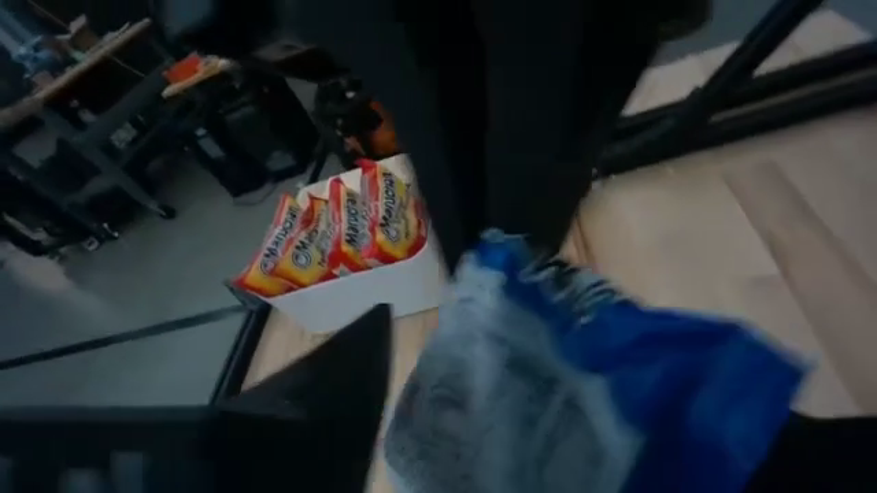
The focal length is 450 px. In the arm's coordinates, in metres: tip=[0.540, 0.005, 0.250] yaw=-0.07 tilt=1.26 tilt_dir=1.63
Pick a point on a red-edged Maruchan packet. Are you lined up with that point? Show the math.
Red-edged Maruchan packet: at (398, 223)
Going straight down, the gripper lands at: (483, 327)
Error right in the image ≈ -0.111 m
Error up in the image ≈ 0.272 m
Image right, in the arm's axes = (cos(yaw), sin(yaw)) = (cos(-0.07), sin(-0.07)) = (0.998, -0.070)
Image up, in the arm's axes = (-sin(yaw), cos(yaw)) = (0.070, 0.998)
Move = error right × image right + error up × image up = -0.111 × (0.998, -0.070) + 0.272 × (0.070, 0.998) = (-0.092, 0.279) m
Target = tip + move = (0.540, 0.005) + (-0.092, 0.279) = (0.448, 0.284) m
Distance to move = √((-0.092)² + 0.279²) = 0.294 m
Lined up (within 0.02 m)? 0.294 ≥ 0.02, so no
